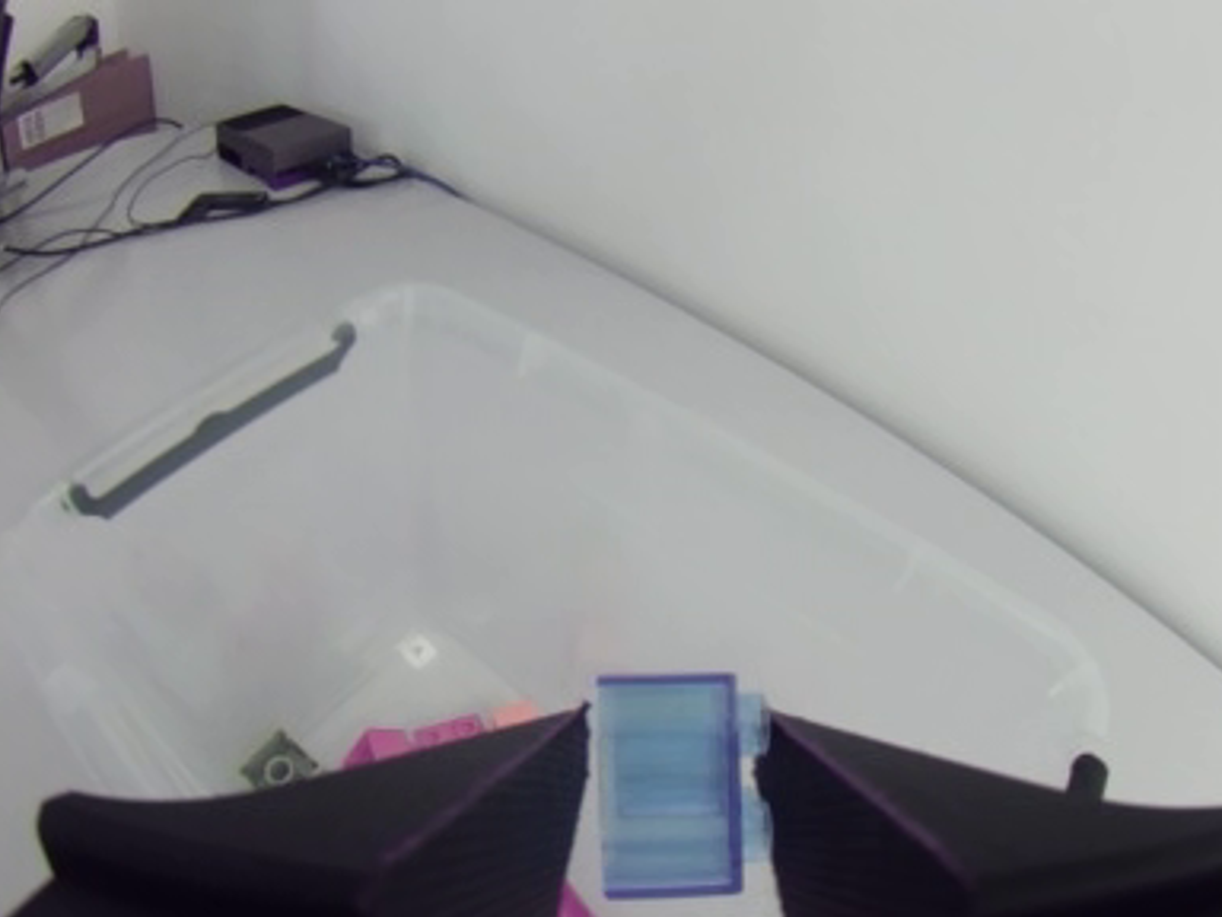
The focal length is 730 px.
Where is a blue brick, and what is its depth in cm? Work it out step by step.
Position in the image: (669, 784)
Opposite edges: (601, 788), (738, 783)
Size in the image = √((738 - 601)² + (788 - 783)²) = 137 px
Real size ≈ 2.0 cm
Depth = focal length × real size / size in the image = 730 × 2.0 / 137 = 10.7 cm
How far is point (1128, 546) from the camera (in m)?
0.468
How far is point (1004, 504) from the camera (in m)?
0.525
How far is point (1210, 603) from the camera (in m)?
0.438
